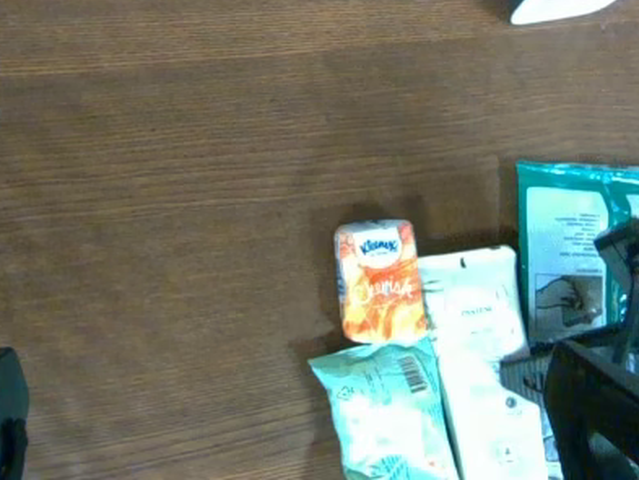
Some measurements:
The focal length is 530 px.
If a robot told to pick up whichever of the pale green plastic packet located at column 578, row 197 or the barcode located at column 412, row 371 is on the left grabbed the wrong one, which did it grab? The pale green plastic packet
Someone faces the lens and wants the pale green plastic packet located at column 578, row 197. Starting from the barcode located at column 412, row 371, which way should they reach, their right or left? Left
